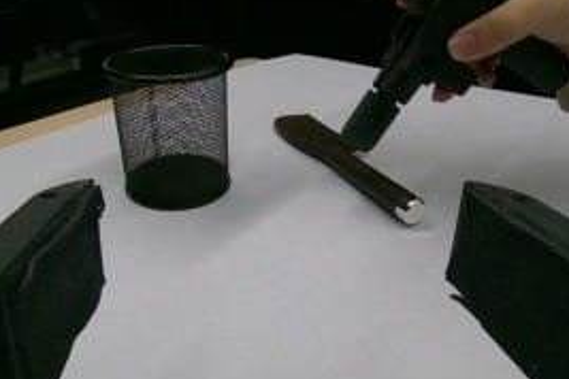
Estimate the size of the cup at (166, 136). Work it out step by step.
Actual size: about 12.5 cm
Edges: (166, 45), (166, 209)
Size in the image = 209 - 45 = 164 px
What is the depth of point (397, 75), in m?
0.299
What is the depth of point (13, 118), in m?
1.056
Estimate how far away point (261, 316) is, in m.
0.249
